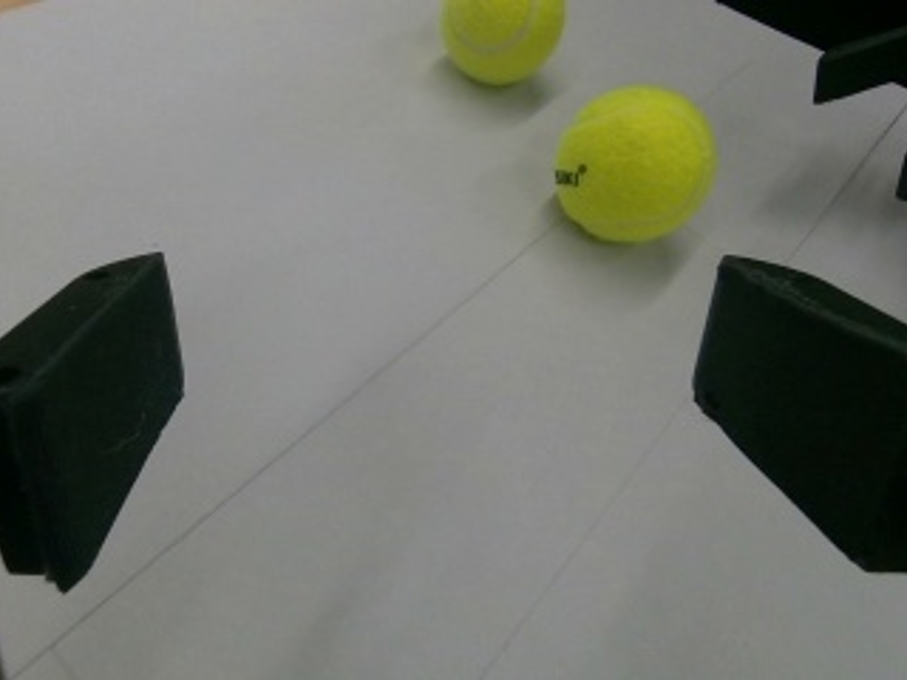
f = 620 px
How wide does the tennis ball located at x=636, y=168 measure (cm)? 6.3
How far into the scene is the tennis ball located at x=636, y=168, counting from the camera (cm)? 24.3
